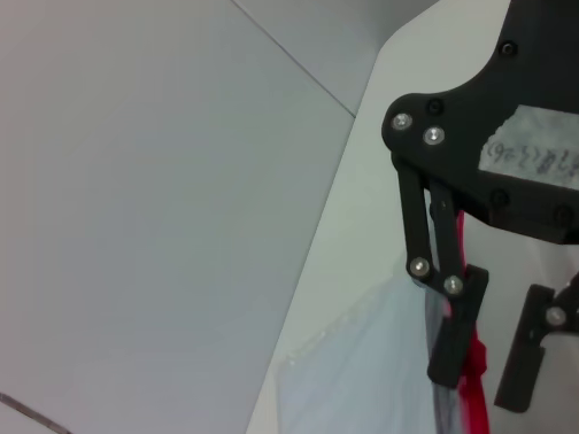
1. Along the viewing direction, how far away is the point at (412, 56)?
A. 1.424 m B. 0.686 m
B. 0.686 m
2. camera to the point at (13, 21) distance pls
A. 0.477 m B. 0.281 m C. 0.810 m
A. 0.477 m
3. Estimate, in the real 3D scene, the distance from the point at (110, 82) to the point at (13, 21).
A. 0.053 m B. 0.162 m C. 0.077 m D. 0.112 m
C. 0.077 m
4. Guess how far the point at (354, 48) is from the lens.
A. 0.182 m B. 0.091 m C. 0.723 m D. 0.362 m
C. 0.723 m
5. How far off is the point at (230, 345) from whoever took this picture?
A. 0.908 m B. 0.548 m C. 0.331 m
B. 0.548 m
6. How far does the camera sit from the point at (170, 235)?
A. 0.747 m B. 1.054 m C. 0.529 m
C. 0.529 m
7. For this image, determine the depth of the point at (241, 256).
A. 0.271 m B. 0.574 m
B. 0.574 m
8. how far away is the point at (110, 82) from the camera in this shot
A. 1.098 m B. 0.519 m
B. 0.519 m
